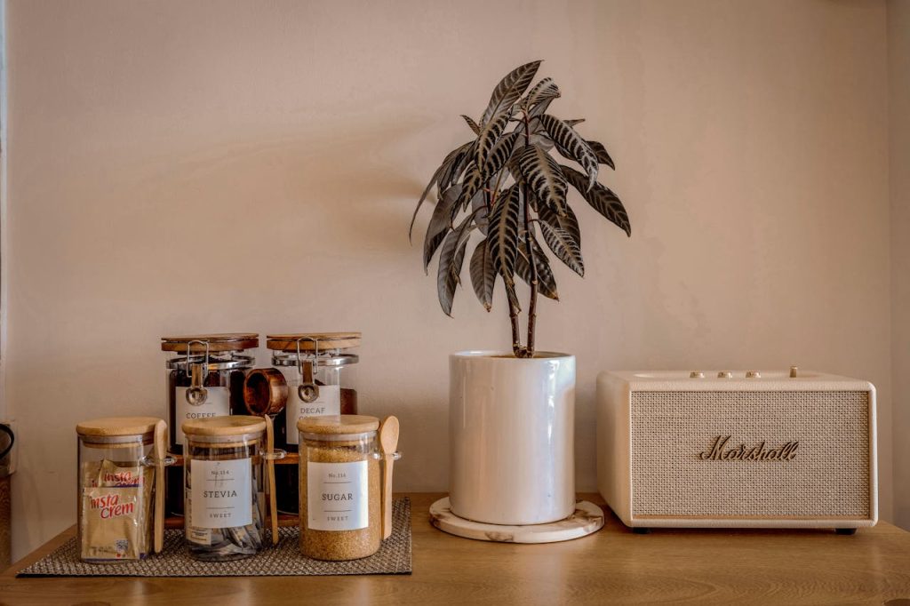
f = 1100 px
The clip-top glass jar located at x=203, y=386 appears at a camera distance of 1117 millimeters.
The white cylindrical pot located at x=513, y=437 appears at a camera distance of 1089 millimeters.
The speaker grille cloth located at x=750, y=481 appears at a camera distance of 1084 millimeters.
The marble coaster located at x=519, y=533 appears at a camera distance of 1072 millimeters.
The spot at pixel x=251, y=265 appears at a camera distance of 1264 millimeters.
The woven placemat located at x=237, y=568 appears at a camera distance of 1011 millimeters.
